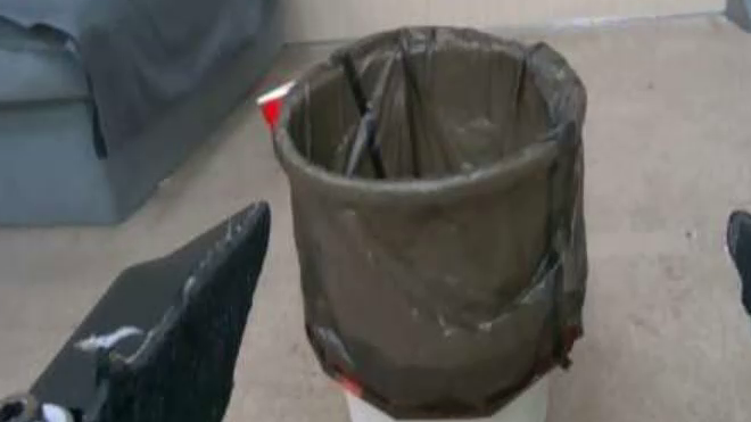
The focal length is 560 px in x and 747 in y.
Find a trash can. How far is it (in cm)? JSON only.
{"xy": [427, 146], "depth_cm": 58.2}
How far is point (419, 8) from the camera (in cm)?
148.1
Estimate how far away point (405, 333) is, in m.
0.391
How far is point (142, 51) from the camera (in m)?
0.892
